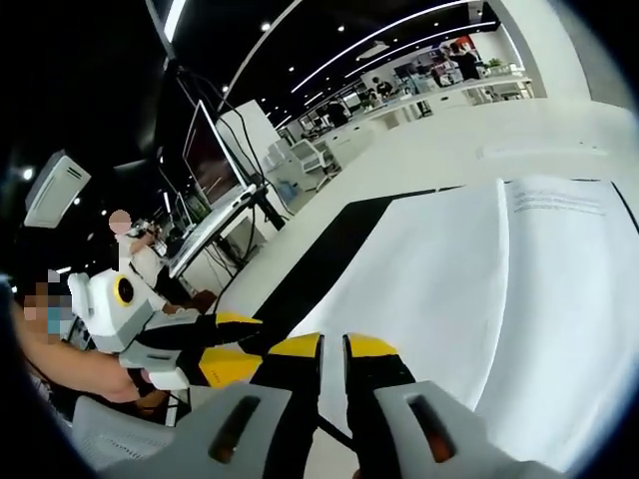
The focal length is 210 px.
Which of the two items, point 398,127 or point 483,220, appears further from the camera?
point 398,127

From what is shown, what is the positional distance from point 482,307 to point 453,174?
0.833 feet

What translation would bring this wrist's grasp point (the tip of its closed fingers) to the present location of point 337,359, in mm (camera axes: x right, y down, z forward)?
(4, 36, 33)

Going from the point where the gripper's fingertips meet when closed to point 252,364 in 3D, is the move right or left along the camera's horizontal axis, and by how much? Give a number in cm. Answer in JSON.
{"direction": "left", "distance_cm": 6.0}

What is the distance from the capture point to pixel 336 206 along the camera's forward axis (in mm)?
442

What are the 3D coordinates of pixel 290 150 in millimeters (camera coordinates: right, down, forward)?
(-627, -1554, 3201)

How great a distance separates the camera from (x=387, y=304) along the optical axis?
177 mm

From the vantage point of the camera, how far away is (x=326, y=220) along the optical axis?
1.369 feet

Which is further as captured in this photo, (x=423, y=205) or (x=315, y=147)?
(x=315, y=147)

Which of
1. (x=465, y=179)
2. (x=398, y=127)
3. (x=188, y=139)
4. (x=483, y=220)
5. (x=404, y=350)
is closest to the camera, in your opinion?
(x=404, y=350)

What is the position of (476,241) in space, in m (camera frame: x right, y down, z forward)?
(0.139, -0.002, 0.162)

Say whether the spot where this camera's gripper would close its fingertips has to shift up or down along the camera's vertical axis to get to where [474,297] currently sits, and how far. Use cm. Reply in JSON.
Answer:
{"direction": "up", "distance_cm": 2.2}

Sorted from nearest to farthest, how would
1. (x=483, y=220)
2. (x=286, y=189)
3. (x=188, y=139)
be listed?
1. (x=483, y=220)
2. (x=188, y=139)
3. (x=286, y=189)

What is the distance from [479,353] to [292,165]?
143.46 inches

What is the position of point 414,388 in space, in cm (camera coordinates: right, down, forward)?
(3.0, 5.1, 5.6)

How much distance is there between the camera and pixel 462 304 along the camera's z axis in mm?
129

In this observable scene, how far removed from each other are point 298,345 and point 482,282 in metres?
0.141

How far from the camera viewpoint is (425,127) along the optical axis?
2.012 feet

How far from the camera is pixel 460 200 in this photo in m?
0.223

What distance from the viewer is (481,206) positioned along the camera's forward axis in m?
0.189

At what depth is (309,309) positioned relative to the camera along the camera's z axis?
0.772ft

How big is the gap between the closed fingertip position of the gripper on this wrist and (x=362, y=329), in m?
0.054

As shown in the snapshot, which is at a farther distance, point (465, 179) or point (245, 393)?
point (465, 179)

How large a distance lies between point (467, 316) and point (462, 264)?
0.052m

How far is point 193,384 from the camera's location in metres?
0.110

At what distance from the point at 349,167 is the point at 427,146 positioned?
0.283m

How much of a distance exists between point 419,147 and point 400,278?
0.439 metres
